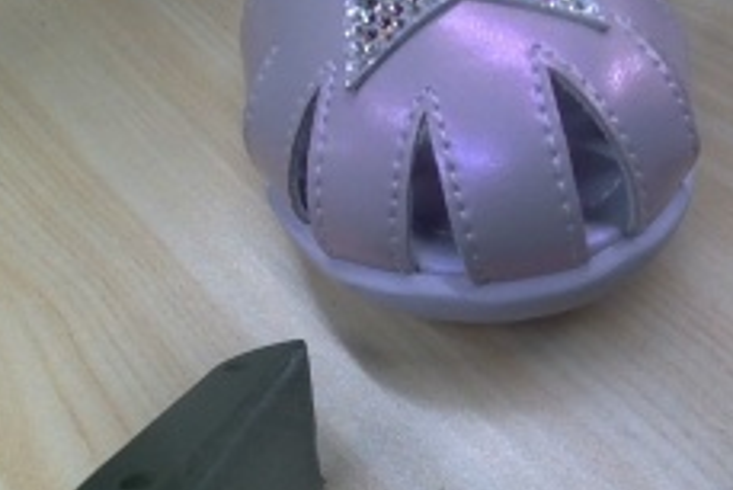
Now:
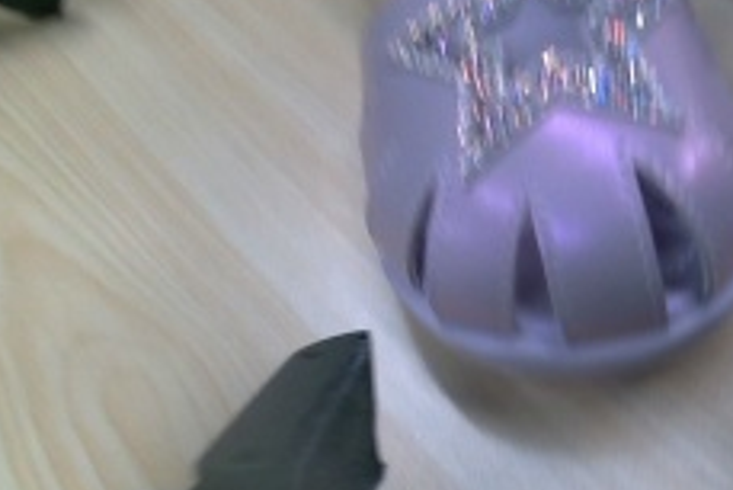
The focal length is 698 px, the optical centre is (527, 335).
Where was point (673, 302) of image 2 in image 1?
[595, 235]
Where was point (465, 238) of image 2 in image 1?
[352, 153]
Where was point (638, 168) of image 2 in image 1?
[555, 78]
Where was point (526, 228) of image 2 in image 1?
[423, 143]
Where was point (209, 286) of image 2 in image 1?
[69, 222]
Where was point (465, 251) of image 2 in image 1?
[353, 169]
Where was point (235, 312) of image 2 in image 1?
[98, 251]
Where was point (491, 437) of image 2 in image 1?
[391, 391]
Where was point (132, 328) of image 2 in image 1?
out of view
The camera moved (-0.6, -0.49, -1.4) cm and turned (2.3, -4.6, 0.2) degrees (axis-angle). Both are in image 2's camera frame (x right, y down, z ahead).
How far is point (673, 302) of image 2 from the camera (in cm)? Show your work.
Match in image 1: (595, 235)
Lens distortion: small
With the camera's turn undone = (595, 235) rotated by (-2.3, 4.6, -0.2) degrees = (651, 262)
Parallax in y = 262 - 302 = -40 px
Pixels from centre = 262 - 335 = -73 px
Depth = (focal length * move down - pixels from centre * move ahead) / parallax = (698 * (-0.49) - (-73) * (-1.4)) / (-40) = (-342.02 - 102.2) / (-40) = -444.22 / (-40) = 11.1 cm
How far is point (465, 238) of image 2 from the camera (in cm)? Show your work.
Match in image 1: (352, 153)
Lens distortion: small
With the camera's turn undone = (352, 153) rotated by (-2.3, 4.6, -0.2) degrees = (411, 186)
Parallax in x = 411 - 465 = -54 px
Pixels from centre = 411 - 527 = -116 px
Depth = (focal length * move right - pixels from centre * move ahead) / parallax = (698 * (-0.6) - (-116) * (-1.4)) / (-54) = (-418.8 - 162.4) / (-54) = -581.2 / (-54) = 10.8 cm
